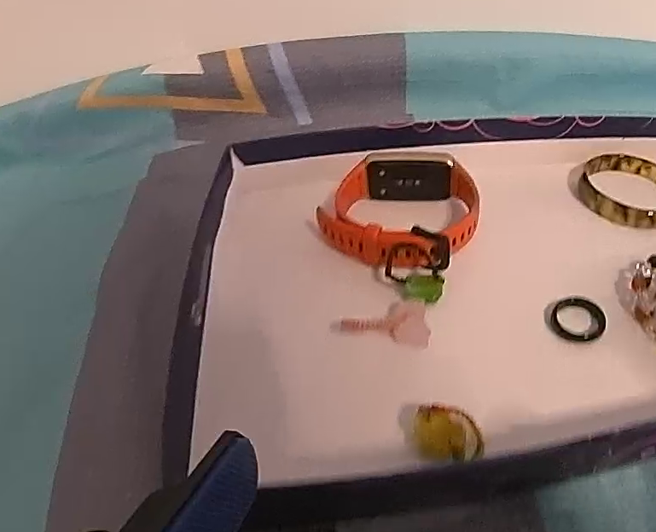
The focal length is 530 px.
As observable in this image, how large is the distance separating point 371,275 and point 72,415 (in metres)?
0.139

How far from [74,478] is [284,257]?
131 millimetres

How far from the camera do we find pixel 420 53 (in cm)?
33.6

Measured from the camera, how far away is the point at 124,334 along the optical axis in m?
0.216

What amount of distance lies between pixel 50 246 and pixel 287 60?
194mm

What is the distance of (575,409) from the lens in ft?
0.524

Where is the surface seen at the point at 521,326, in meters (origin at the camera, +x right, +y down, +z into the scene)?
(0.074, 0.024, 0.191)

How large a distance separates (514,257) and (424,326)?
0.193 ft

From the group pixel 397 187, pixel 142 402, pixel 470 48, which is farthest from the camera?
pixel 470 48

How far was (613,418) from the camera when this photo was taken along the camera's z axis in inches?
6.07

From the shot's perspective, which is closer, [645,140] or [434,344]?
[434,344]

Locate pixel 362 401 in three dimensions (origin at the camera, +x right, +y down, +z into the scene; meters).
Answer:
(0.011, 0.046, 0.176)

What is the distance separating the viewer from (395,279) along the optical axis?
20.8cm

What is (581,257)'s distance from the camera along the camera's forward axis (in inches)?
8.48

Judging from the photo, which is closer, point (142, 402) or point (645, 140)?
point (142, 402)

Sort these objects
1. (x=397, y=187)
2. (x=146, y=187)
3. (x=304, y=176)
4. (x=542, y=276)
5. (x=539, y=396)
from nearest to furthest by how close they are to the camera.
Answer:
(x=539, y=396)
(x=542, y=276)
(x=397, y=187)
(x=304, y=176)
(x=146, y=187)

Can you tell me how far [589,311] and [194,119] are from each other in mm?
295

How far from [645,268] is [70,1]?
41.1 centimetres

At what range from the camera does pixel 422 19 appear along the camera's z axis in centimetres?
34.0

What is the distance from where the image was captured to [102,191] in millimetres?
315

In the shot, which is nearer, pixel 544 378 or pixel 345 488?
pixel 345 488

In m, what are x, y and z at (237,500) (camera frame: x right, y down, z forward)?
(-0.021, 0.049, 0.103)

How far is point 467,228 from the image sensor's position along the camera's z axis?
0.217 metres
